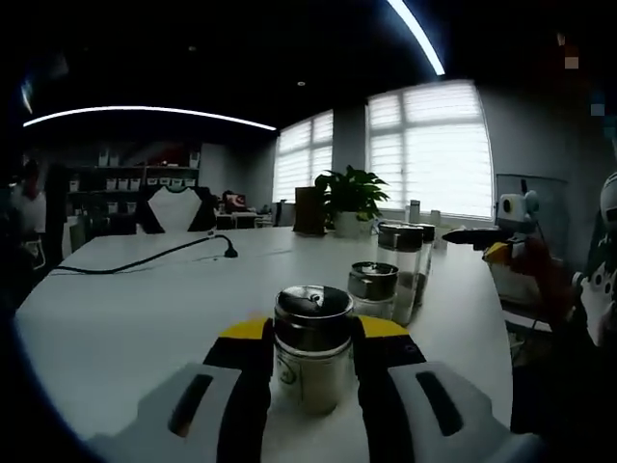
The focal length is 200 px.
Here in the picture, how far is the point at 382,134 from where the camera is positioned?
250.2cm

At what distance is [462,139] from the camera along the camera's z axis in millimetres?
1710

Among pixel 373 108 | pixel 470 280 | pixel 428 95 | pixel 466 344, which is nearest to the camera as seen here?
pixel 466 344

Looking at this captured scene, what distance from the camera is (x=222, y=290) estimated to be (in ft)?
0.97

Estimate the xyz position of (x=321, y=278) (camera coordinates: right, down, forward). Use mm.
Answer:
(13, 97, 396)

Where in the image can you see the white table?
(125, 310)

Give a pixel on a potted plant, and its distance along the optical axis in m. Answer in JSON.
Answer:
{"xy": [351, 199], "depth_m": 0.980}

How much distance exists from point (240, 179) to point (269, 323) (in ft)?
17.97

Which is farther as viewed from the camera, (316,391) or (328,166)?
(328,166)

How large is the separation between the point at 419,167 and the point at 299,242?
81.43 inches

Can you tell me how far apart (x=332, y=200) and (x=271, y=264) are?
0.61 m

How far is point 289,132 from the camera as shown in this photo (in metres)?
4.00

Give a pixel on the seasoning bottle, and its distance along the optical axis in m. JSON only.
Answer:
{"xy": [313, 347], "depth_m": 0.096}

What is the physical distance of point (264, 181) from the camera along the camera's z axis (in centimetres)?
451.7

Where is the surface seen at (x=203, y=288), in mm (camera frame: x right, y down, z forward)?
(-185, 99, 292)

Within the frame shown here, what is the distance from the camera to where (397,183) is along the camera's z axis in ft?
7.88

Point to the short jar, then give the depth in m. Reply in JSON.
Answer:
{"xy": [372, 289], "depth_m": 0.155}

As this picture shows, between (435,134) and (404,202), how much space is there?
37.82 inches

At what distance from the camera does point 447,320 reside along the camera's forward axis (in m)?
0.21

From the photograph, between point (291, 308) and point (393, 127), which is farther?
point (393, 127)

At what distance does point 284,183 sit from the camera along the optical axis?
4100 millimetres
